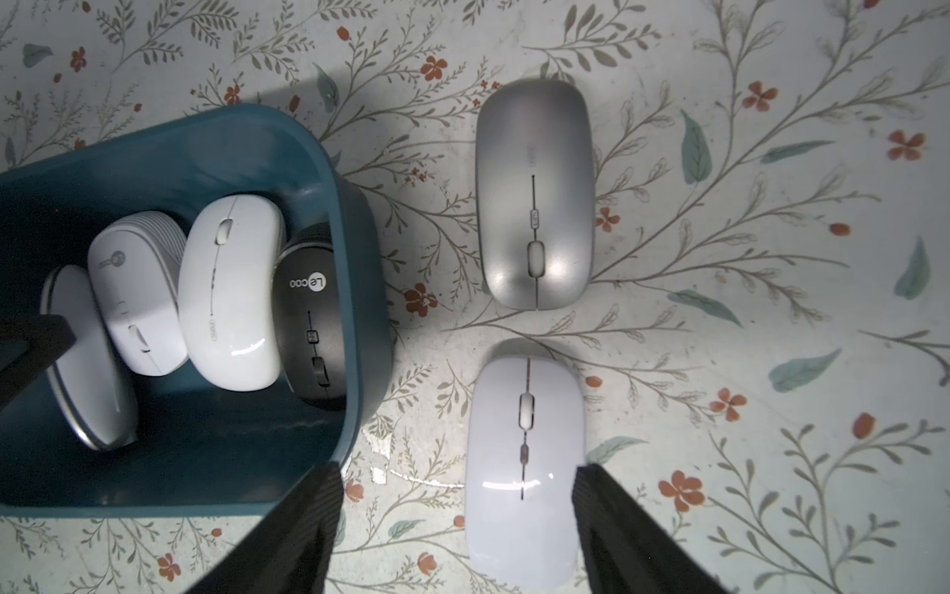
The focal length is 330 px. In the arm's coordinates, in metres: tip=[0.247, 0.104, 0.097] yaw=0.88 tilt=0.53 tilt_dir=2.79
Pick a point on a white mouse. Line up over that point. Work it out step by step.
White mouse: at (521, 462)
Spot straight below the gripper: (491, 404)
Offset right in the image ~ 0.015 m
Offset up in the image ~ -0.023 m
Image right, in the arm's axes = (cos(yaw), sin(yaw)) = (cos(0.88), sin(0.88)) = (0.637, 0.771)
Image up, in the arm's axes = (-sin(yaw), cos(yaw)) = (-0.771, 0.637)
Move = offset right * image right + offset up * image up = 0.015 * (0.637, 0.771) + (-0.023) * (-0.771, 0.637) = (0.027, -0.003) m
Goal = tip + move = (0.247, 0.104) + (0.027, -0.003) = (0.274, 0.101) m
Distance to move = sqrt(0.027**2 + (-0.003)**2) = 0.027 m
Lined up before the move (within 0.02 m)? 0.027 >= 0.02, so no
